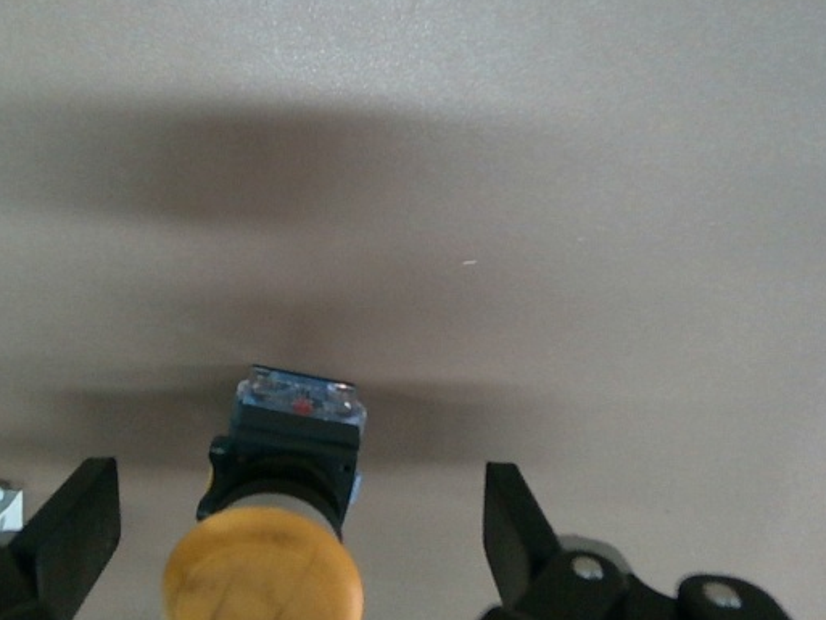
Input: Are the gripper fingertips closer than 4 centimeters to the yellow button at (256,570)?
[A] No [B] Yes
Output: [A] No
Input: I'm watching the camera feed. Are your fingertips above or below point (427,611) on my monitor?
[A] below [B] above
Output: [B] above
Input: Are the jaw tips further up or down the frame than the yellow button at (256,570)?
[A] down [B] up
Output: [B] up
